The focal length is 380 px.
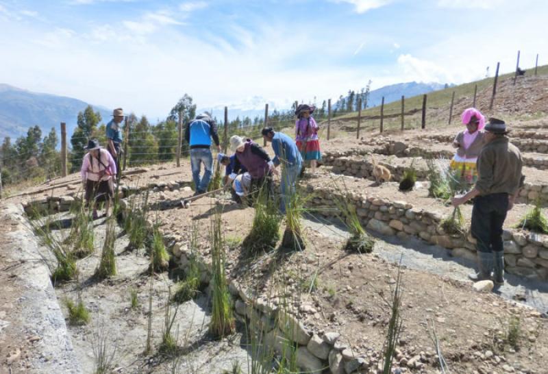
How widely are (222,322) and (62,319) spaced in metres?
1.42

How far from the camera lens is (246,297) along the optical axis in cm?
376

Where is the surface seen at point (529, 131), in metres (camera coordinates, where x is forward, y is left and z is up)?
(12.49, -8.41, 1.82)

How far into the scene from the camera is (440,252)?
5305 millimetres

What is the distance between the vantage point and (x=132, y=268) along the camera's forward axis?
4.95 meters

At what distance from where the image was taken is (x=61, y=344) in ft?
9.78

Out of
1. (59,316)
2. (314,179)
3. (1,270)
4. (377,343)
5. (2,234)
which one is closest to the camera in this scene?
(377,343)

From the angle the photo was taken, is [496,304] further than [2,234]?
No

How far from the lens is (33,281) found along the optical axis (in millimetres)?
3928

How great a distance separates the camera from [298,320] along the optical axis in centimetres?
316

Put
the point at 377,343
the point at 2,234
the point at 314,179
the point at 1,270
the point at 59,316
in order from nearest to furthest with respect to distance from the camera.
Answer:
the point at 377,343
the point at 59,316
the point at 1,270
the point at 2,234
the point at 314,179

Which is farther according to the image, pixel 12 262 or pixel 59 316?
pixel 12 262

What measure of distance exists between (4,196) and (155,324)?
7405 mm

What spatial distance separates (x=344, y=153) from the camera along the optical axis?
11.4 m

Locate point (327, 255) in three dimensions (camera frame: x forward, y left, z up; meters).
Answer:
(4.14, -0.58, -0.75)

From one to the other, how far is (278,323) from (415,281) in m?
1.70

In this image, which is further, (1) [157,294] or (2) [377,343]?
(1) [157,294]

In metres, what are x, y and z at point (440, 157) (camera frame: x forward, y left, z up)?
(9.05, -3.98, 0.69)

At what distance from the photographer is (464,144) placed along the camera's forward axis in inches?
225

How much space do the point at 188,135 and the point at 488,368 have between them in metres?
5.79

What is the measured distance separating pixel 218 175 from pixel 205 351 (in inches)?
173

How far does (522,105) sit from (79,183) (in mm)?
22502

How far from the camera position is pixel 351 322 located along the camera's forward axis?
3.12 metres
